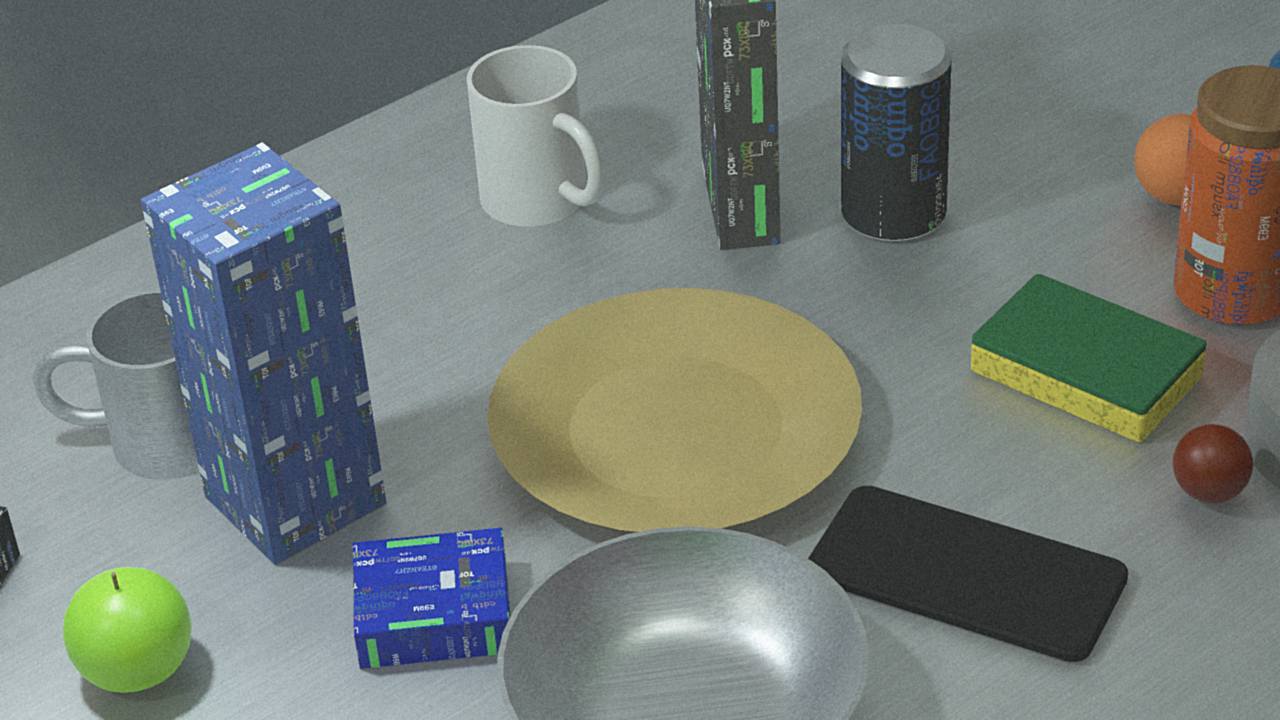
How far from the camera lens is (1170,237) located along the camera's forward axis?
1.59 m

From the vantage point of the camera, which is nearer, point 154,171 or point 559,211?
point 559,211

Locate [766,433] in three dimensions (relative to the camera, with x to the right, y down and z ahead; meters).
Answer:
(0.072, 0.042, 1.462)

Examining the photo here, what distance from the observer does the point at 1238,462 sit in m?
1.38

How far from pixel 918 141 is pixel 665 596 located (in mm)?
358

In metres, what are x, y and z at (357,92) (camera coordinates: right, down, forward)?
(-0.352, -0.334, 3.221)

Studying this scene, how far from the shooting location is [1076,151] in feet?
5.45

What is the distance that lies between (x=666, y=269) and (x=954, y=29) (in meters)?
0.33

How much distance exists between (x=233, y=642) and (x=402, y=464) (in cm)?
15.7

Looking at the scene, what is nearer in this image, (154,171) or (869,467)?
(869,467)

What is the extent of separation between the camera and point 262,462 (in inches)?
53.52

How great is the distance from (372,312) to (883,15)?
0.45 m

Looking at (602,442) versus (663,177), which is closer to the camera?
(602,442)

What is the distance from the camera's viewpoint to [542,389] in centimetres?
148.9

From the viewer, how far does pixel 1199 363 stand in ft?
4.83

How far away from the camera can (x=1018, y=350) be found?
4.826 ft

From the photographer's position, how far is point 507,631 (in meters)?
1.30
